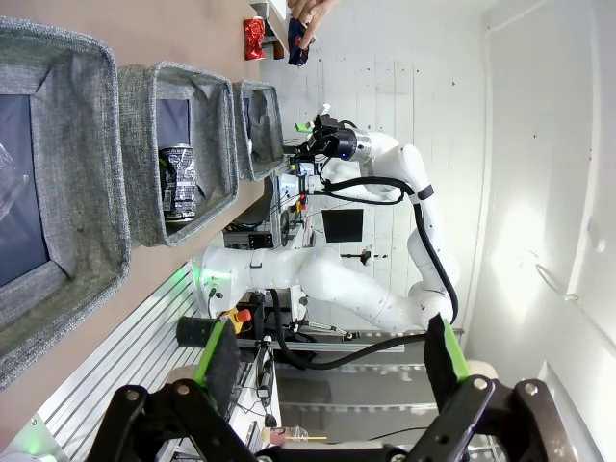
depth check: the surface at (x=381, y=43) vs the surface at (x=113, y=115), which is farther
The surface at (x=381, y=43).

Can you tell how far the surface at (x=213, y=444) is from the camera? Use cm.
8 cm.

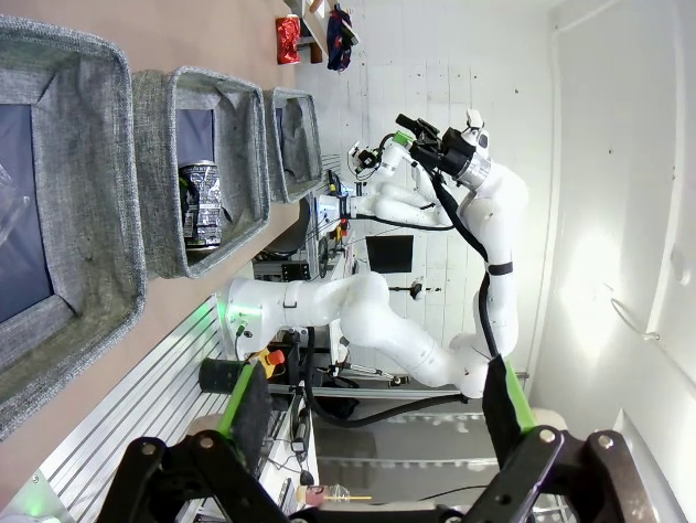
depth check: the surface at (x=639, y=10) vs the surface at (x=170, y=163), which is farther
The surface at (x=639, y=10).

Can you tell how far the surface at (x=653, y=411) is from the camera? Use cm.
169 cm.

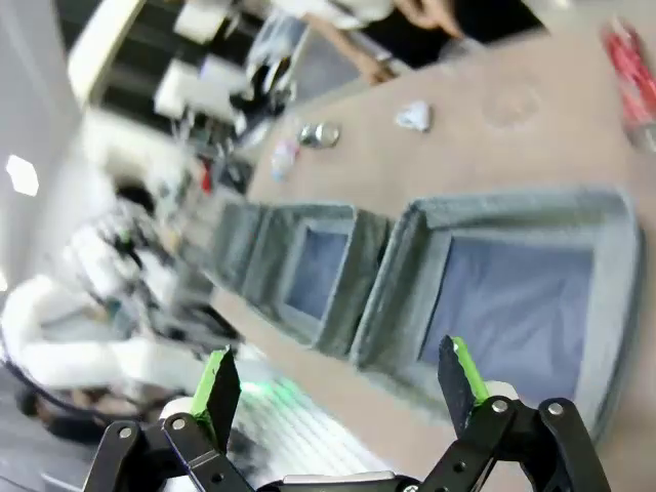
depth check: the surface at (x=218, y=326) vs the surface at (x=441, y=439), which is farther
The surface at (x=218, y=326).

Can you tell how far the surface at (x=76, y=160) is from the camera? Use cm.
456 cm.

